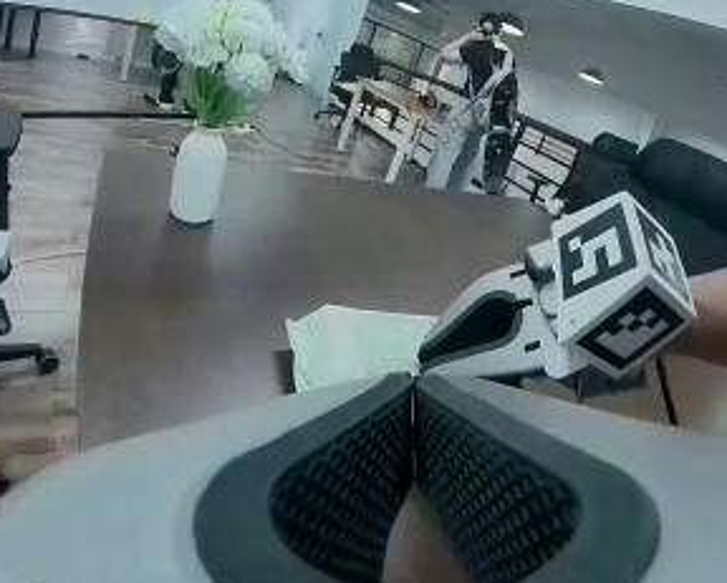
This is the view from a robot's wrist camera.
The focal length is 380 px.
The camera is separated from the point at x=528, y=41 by 383.1 centimeters.
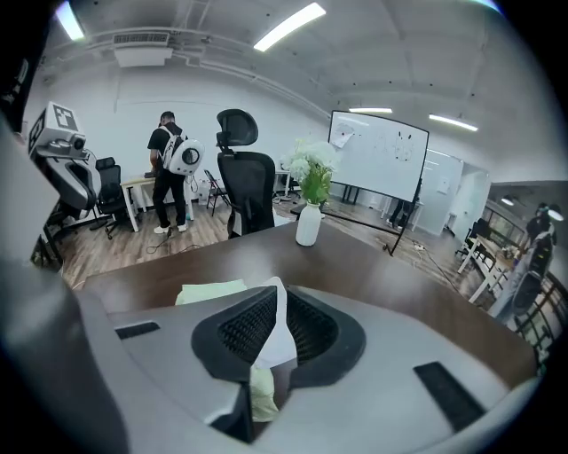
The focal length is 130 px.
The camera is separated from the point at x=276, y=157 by 351.3 centimeters.
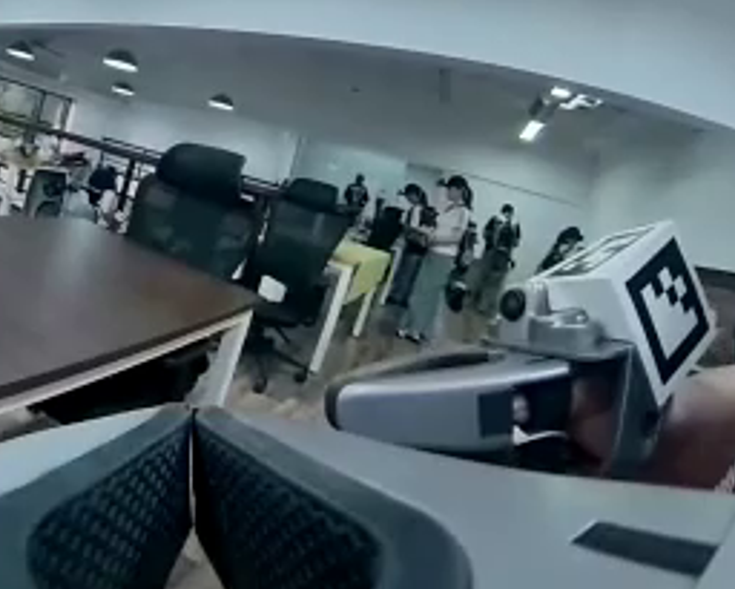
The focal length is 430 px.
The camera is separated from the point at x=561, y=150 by 483.1 centimeters.
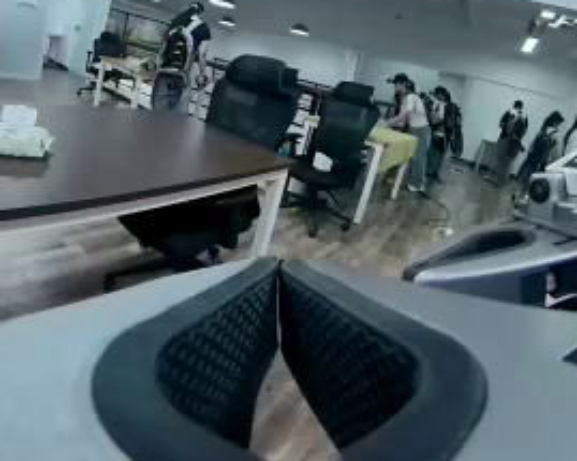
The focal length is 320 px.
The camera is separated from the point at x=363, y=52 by 405.7 centimeters.
